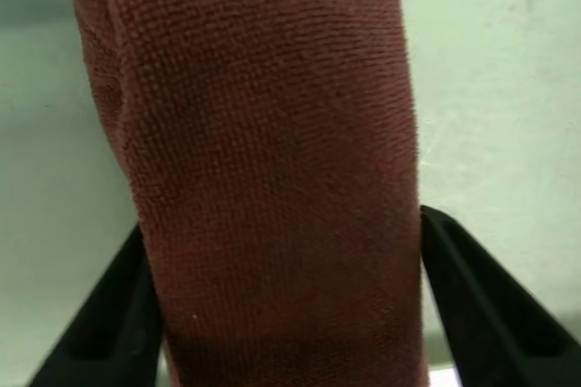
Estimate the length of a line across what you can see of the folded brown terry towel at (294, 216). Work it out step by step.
Actual size: about 6.1 cm
Edges: (143, 235), (417, 201)
Apparent size = sqrt((417 - 143)^2 + (235 - 201)^2) = 276 px
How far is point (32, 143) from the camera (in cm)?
14.1
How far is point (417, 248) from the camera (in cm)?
11.0
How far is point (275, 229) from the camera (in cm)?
9.2
